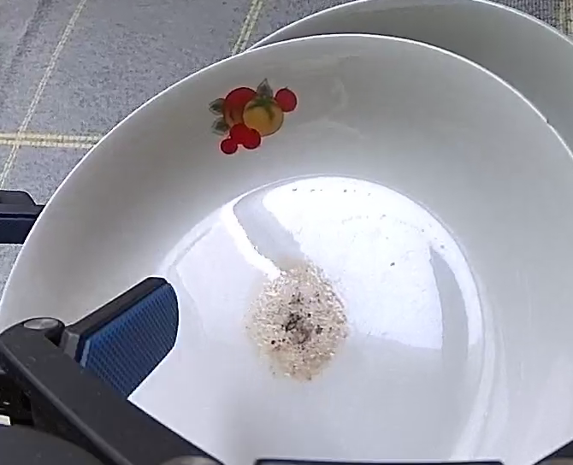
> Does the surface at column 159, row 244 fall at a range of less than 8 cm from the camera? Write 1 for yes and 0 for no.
0
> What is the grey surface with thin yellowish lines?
A checked tablecloth
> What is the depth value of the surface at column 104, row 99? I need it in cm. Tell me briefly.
30.7 cm from the camera.
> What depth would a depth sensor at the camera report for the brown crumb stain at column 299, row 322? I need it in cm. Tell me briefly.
Somewhere near 15.9 cm.
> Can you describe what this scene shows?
A white dish with a fruit decoration sits on a grey cloth with pale yellow lines, and another white dish is partly visible behind it. A small patch of light brown grains with dark specks lies in the front dish. Parts of a dark gripper with a blue pad reach in from the left and bottom edges.
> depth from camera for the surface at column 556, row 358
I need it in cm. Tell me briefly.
The surface at column 556, row 358 sits about 11.2 cm away.
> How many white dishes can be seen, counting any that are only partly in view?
There are two white dishes.
